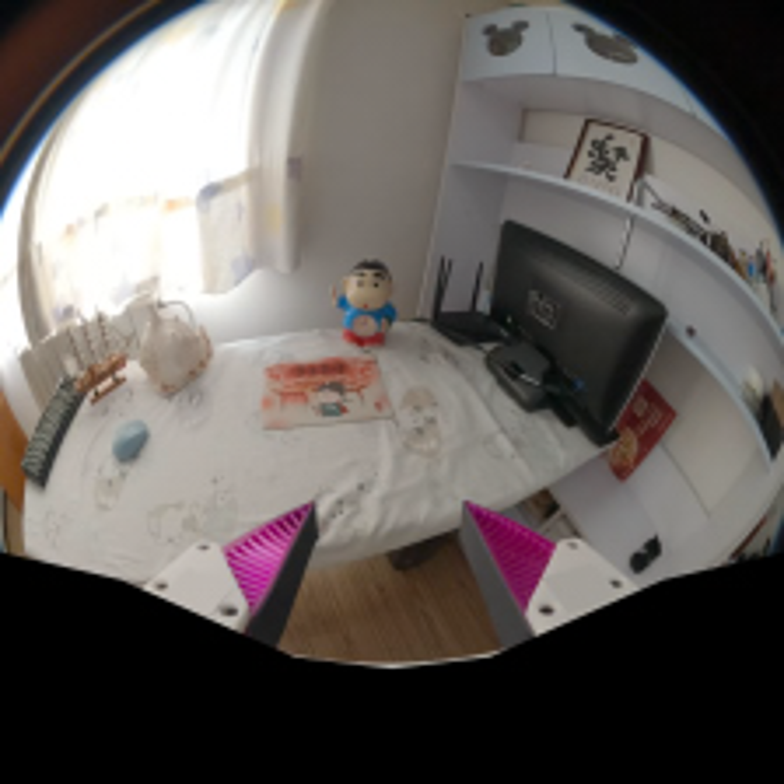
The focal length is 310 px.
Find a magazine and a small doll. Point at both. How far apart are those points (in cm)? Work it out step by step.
Magazine: at (327, 390), depth ≈ 63.8 cm
Small doll: at (365, 302), depth ≈ 68.0 cm
Difference across the image ≈ 21.4 cm
Depth difference = 68.0 - 63.8 = 4.2 cm
Total distance = √(difference across the image² + depth difference²) = √(21.4² + 4.2²) = 21.8 cm
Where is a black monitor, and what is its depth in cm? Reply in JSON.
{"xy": [572, 323], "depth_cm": 55.8}
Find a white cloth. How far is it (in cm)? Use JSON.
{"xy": [246, 484], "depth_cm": 43.7}
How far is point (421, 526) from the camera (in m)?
0.447
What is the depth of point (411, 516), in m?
0.447
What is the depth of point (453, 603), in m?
0.990
